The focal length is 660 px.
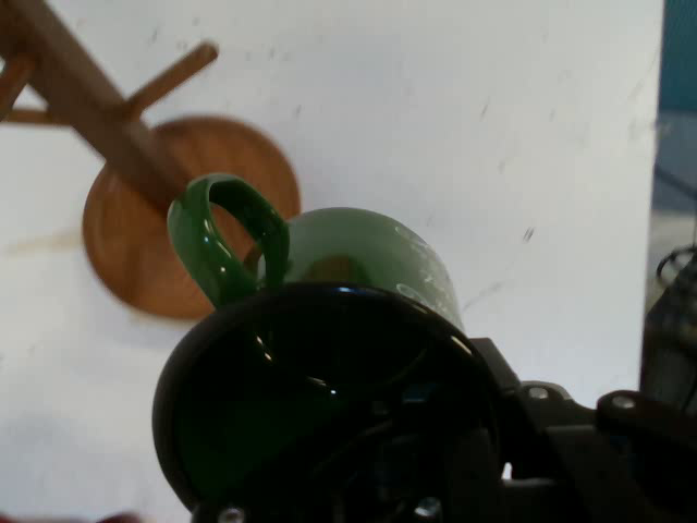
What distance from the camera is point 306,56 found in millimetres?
491

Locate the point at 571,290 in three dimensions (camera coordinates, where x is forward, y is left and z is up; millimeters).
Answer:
(403, -135, -18)

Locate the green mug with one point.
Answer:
(359, 263)

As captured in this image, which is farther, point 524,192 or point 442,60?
point 442,60

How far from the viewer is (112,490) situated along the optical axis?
1.331 ft

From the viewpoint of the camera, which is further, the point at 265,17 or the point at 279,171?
the point at 265,17

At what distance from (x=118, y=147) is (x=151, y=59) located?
0.21m

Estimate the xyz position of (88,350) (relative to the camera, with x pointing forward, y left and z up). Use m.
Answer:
(0.439, 0.172, -0.059)

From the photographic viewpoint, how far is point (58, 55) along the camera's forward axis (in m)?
0.27

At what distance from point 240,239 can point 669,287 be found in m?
0.59

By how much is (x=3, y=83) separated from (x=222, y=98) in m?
0.26

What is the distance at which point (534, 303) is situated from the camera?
40.3 centimetres

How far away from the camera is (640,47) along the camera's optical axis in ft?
1.48

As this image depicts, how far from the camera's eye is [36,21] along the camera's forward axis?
0.25 metres

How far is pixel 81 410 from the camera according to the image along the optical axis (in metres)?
0.43

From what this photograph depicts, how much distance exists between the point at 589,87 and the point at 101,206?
33.9 centimetres

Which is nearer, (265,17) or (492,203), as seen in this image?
(492,203)

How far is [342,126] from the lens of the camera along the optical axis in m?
0.47
